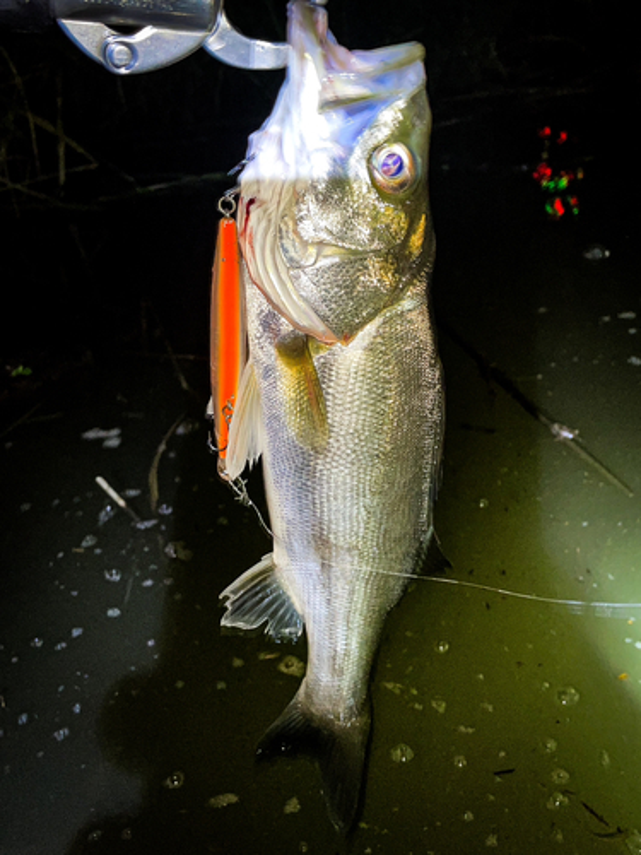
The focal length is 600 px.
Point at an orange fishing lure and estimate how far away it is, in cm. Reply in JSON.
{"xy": [228, 334], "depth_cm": 31.2}
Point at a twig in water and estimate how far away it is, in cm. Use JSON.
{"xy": [535, 411], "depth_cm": 47.2}
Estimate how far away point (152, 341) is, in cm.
46.8
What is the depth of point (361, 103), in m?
0.270
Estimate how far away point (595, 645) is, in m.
0.441
